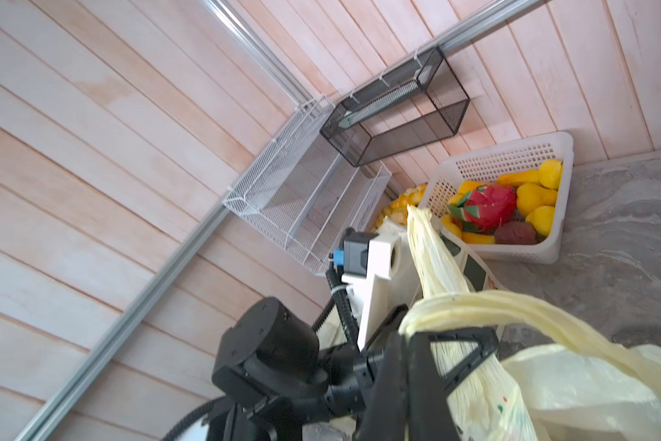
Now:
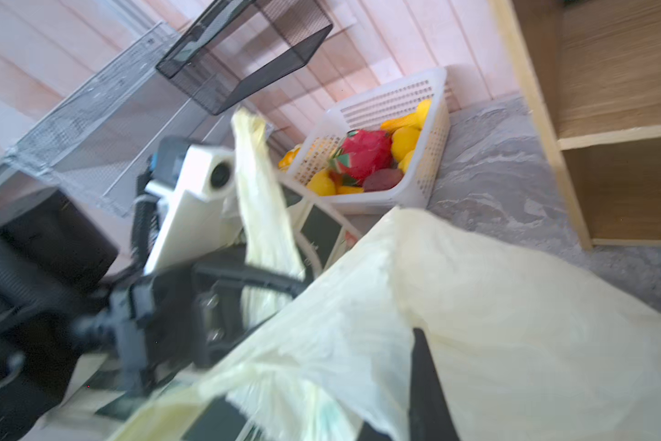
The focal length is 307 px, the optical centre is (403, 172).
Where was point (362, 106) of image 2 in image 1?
[478, 160]
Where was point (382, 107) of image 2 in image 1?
[499, 163]
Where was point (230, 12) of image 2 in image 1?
[398, 96]
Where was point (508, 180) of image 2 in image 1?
[644, 241]
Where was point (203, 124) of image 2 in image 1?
[345, 174]
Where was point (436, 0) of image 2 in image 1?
[564, 78]
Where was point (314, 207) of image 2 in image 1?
[469, 257]
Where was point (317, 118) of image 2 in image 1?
[430, 167]
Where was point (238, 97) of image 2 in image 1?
[380, 154]
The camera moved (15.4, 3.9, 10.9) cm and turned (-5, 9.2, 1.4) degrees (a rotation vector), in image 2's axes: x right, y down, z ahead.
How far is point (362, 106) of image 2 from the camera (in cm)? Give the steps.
Match in image 1: (478, 160)
Lens distortion: small
Corrected for the turn = (478, 160) rotated by (5, -9.2, -1.4) degrees = (427, 132)
Shift in x = 427 − 362 = 65 px
Pixels from centre = 427 − 403 = 24 px
Depth = (focal length × move right − pixels from centre × move ahead) ÷ shift = (307 × 15.4 − 24 × 10.9) ÷ 65 = (4727.8 − 261.6) ÷ 65 = 4466.2 ÷ 65 = 68.7 cm
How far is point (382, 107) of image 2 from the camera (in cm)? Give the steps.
Match in image 1: (499, 163)
Lens distortion: small
Corrected for the turn = (499, 163) rotated by (5, -9.2, -1.4) degrees = (447, 135)
Shift in x = 447 − 382 = 65 px
Pixels from centre = 447 − 403 = 44 px
Depth = (focal length × move right − pixels from centre × move ahead) ÷ shift = (307 × 15.4 − 44 × 10.9) ÷ 65 = (4727.8 − 479.6) ÷ 65 = 4248.2 ÷ 65 = 65.4 cm
